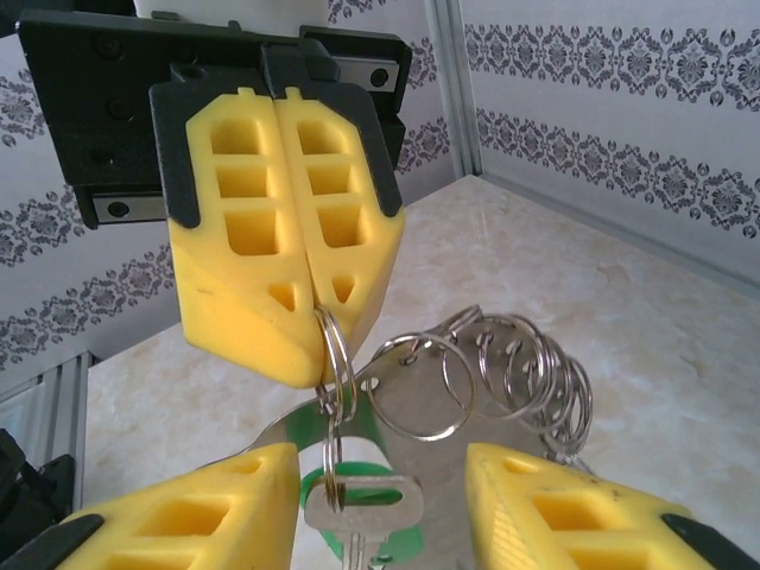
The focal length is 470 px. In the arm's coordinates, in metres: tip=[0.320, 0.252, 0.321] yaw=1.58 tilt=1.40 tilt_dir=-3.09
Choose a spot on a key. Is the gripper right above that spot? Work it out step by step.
Key: pixel (360, 510)
Where the gripper would land: (402, 510)
Offset right in the image ≈ -0.010 m
Offset up in the image ≈ 0.001 m
Image right, in the arm's axes = (cos(yaw), sin(yaw)) = (cos(1.58), sin(1.58)) = (-0.009, 1.000)
Image up, in the arm's axes = (-sin(yaw), cos(yaw)) = (-1.000, -0.009)
Move = offset right · image right + offset up · image up = -0.010 · (-0.009, 1.000) + 0.001 · (-1.000, -0.009) = (-0.001, -0.010) m
Target = tip + move = (0.320, 0.252) + (-0.001, -0.010) = (0.319, 0.242) m
Length of the move = √((-0.001)² + (-0.010)²) = 0.010 m
Lined up (within 0.02 m)? 0.010 < 0.02, so yes
